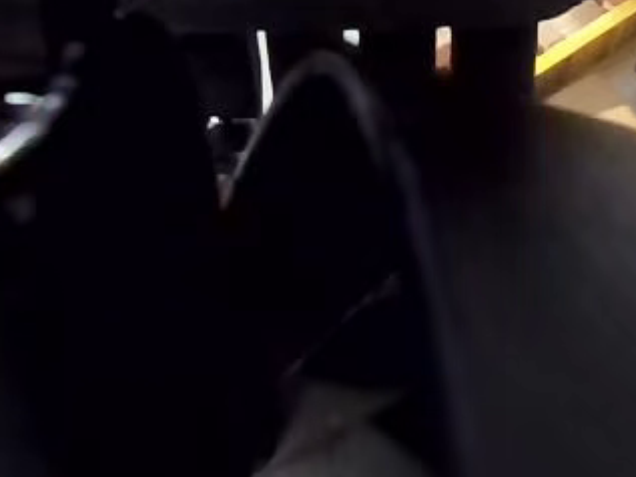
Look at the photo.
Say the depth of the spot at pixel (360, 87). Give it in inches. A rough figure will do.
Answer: 3
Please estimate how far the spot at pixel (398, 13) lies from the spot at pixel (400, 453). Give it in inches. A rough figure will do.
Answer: 2
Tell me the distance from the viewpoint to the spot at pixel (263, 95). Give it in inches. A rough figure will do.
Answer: 4
